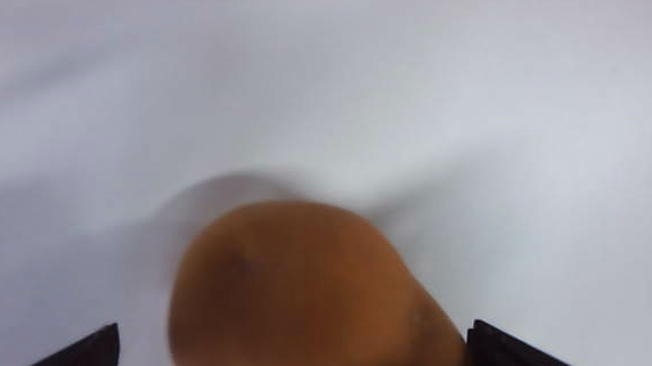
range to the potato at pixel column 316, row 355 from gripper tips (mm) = 32
